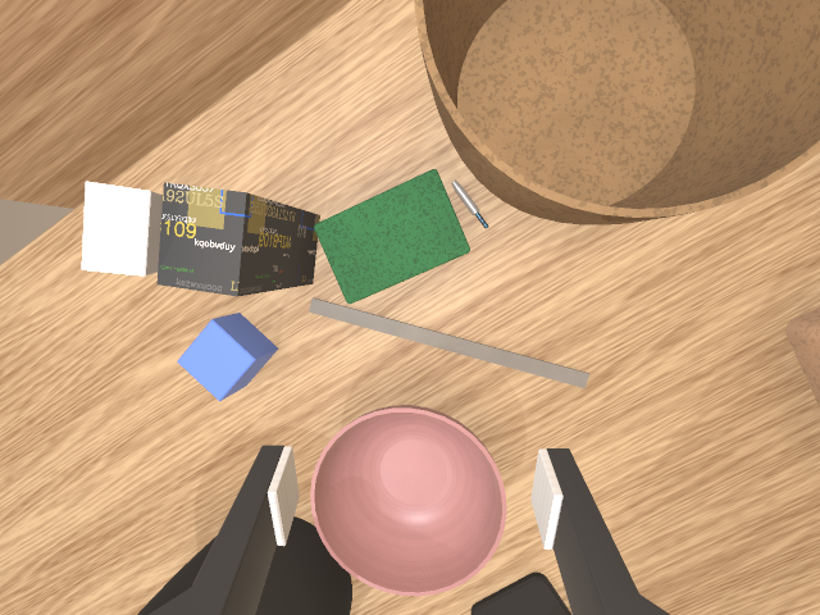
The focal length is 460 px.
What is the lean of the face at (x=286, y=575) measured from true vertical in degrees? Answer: 2
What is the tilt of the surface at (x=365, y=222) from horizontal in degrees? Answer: 0
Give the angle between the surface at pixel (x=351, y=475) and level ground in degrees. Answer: 45
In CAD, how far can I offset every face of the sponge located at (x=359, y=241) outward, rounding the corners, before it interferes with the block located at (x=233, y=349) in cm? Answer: 7.6
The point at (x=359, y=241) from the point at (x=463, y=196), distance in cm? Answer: 8.4
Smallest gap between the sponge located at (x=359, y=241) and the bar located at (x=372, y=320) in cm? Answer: 0.7
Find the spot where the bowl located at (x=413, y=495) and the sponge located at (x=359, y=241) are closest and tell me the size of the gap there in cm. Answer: 7.9
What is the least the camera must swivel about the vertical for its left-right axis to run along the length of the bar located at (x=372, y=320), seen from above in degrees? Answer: 14
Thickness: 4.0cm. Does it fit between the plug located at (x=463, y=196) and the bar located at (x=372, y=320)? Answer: yes
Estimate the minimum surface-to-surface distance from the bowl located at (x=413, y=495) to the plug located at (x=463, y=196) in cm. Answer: 13.9
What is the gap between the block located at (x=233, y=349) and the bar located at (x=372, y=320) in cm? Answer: 4.1
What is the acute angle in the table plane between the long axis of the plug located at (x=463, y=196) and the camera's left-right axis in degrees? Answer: 53
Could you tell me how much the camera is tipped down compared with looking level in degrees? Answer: 81
